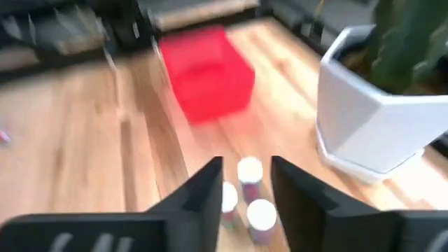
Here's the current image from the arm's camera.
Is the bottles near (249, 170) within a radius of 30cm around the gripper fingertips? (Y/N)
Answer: Y
